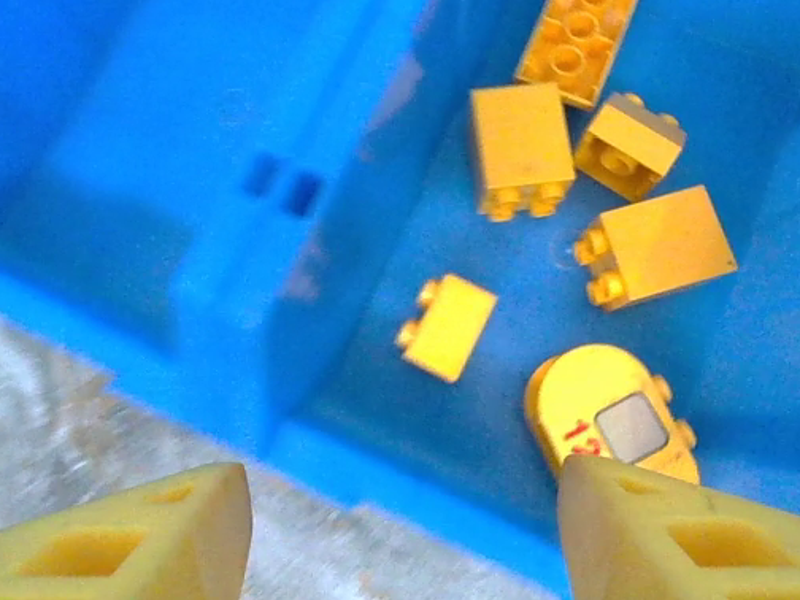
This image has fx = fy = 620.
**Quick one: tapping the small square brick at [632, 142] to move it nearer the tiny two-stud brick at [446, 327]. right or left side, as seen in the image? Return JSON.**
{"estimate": "right"}

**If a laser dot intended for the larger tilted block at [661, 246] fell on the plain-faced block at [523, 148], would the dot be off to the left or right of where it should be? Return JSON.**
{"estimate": "left"}

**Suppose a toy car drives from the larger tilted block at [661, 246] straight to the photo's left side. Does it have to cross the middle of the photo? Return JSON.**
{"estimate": "yes"}

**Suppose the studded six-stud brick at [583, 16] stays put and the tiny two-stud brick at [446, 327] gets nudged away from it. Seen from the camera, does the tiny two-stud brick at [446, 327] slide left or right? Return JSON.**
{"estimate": "left"}

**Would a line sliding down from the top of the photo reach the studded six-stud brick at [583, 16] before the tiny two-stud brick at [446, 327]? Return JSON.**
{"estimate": "yes"}

